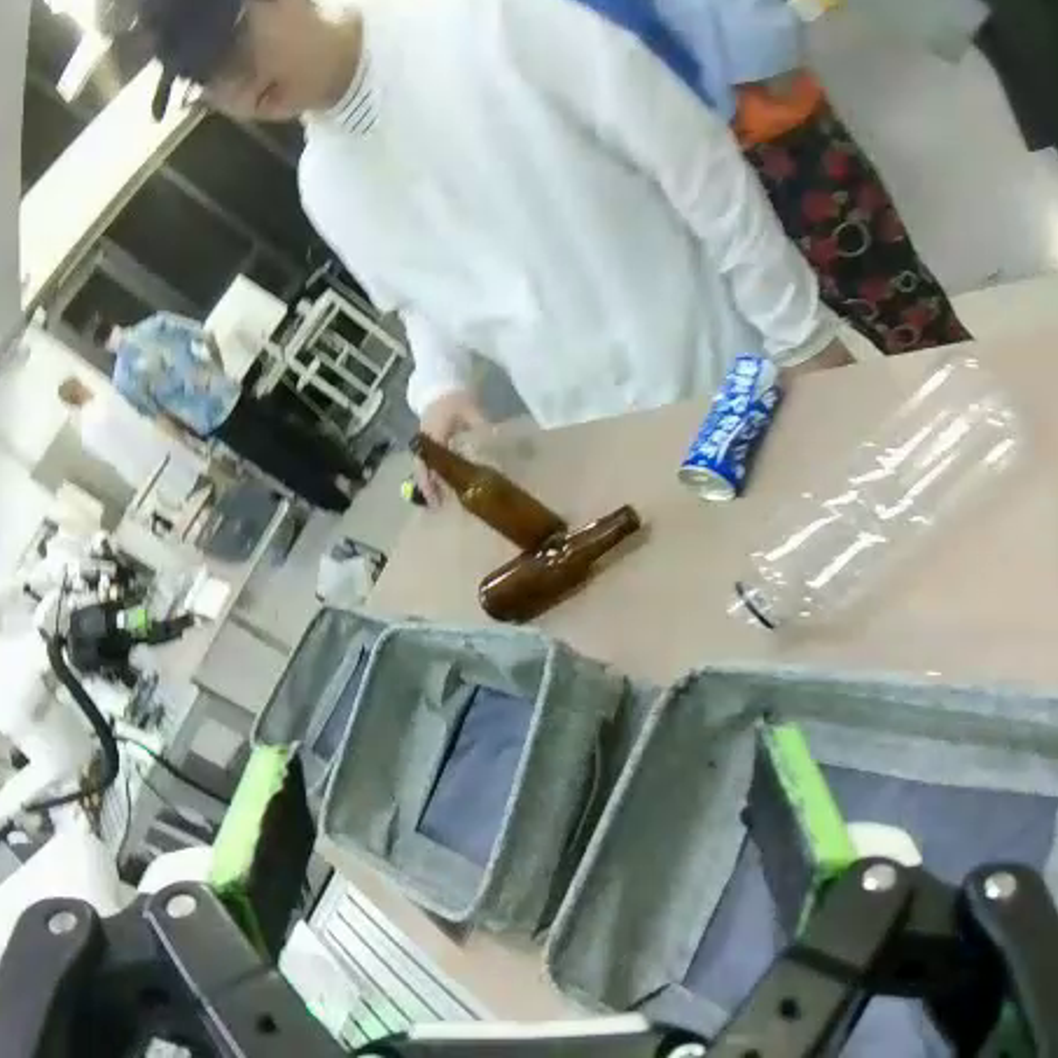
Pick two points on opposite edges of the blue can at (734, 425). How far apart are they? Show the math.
Real size ≈ 13.5 cm
Opposite edges: (702, 496), (765, 358)
Apparent size = √((765 − 702)² + (496 − 358)²) = 152 px
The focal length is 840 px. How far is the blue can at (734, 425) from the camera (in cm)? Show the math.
Distance = focal length × real size ÷ apparent size = 840 × 13.5 ÷ 152 = 74.6 cm
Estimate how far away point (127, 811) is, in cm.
228.2
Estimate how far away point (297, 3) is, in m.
0.708
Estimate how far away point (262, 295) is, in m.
5.473
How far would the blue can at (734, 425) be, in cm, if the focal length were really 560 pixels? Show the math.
Distance = focal length × real size ÷ apparent size = 560 × 13.5 ÷ 152 = 49.7 cm
